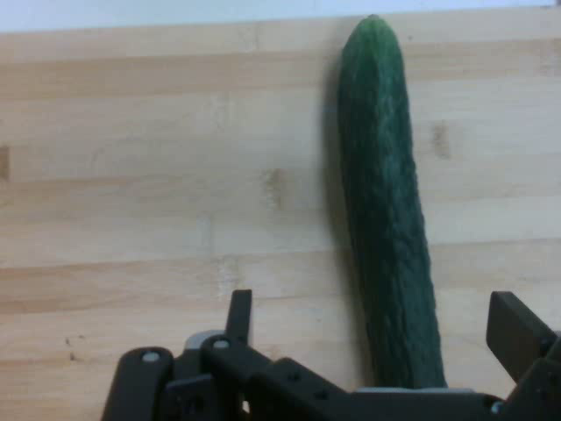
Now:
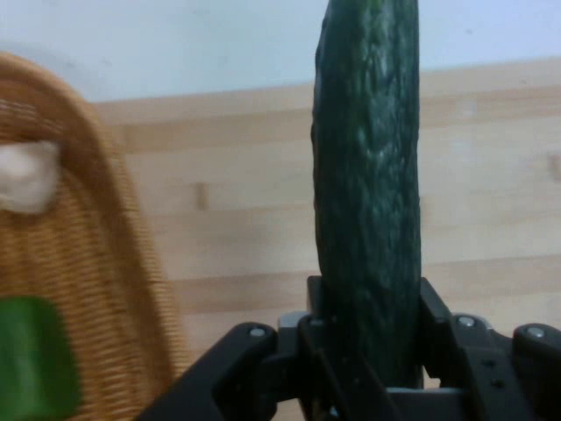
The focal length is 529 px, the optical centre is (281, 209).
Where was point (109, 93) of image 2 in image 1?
out of view
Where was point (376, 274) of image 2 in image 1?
moved
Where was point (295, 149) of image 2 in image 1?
[129, 110]
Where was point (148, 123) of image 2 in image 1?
out of view
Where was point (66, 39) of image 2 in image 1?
out of view
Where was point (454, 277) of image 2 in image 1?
[316, 275]
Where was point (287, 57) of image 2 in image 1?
out of view
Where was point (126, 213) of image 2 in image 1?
out of view
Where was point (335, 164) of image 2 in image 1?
moved
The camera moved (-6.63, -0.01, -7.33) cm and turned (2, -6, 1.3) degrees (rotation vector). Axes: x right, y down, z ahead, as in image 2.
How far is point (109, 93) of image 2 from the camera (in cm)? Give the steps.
In image 1: out of view, so can't triangulate
Depth ≈ 40.8 cm
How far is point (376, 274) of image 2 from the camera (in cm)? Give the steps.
In image 1: it moved, so can't triangulate
Depth ≈ 14.5 cm
